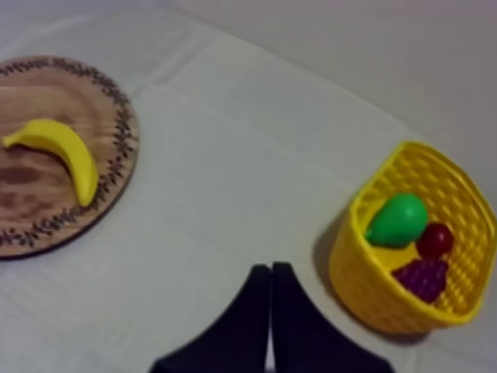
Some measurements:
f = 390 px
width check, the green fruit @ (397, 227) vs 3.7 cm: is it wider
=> Yes
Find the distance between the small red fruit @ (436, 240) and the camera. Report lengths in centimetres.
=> About 47.0 cm
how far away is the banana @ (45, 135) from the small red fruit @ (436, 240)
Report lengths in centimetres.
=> About 48.7 cm
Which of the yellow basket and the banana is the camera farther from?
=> The yellow basket
